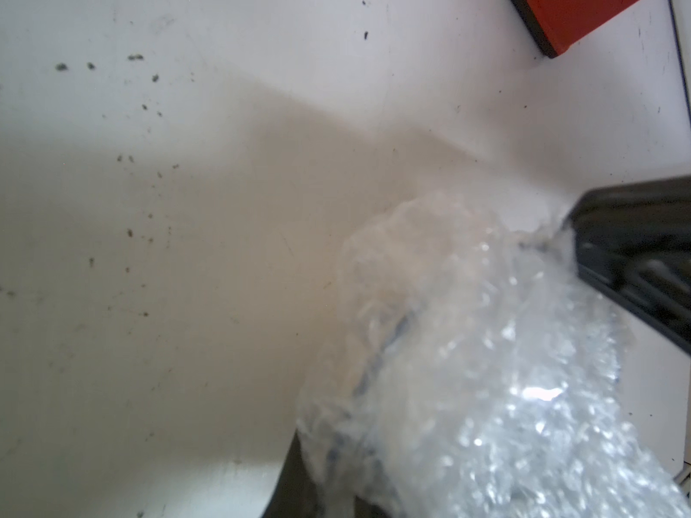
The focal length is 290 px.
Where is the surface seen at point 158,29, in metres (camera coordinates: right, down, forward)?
(-0.056, -0.064, 0.084)

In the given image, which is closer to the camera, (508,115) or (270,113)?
(270,113)

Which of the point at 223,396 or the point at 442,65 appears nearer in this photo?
the point at 223,396

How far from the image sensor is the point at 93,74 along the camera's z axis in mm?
76

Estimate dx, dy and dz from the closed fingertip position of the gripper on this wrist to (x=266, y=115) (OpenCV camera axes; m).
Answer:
(-0.024, -0.097, 0.005)

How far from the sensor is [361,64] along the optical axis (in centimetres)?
12.1

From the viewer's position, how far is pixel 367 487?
0.063m

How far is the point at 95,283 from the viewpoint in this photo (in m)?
0.079

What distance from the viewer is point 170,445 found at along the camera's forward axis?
0.301 ft

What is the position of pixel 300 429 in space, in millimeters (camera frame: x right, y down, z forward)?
(-12, 42, 77)

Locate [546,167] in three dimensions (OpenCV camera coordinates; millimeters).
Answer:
(139, -59, 206)

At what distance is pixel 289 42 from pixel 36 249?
0.323 feet

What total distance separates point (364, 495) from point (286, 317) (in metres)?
0.060

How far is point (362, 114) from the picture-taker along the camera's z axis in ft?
0.399

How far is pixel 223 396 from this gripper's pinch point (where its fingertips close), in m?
0.039

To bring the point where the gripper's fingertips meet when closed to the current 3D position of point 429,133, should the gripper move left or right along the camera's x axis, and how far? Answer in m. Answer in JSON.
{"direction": "right", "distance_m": 0.044}

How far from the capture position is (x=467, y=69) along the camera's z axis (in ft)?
0.516

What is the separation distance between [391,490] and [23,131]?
0.394ft

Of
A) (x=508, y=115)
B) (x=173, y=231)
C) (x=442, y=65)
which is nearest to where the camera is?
(x=173, y=231)

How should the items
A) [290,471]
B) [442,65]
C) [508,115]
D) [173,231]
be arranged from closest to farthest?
1. [290,471]
2. [173,231]
3. [442,65]
4. [508,115]

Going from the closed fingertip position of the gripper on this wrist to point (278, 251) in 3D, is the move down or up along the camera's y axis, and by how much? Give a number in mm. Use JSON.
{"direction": "up", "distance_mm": 52}

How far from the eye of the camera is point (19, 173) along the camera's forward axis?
70mm

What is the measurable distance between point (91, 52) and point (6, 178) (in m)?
0.038

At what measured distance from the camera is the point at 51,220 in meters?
0.073

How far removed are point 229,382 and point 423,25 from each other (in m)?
0.168

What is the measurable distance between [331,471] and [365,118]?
0.381 feet
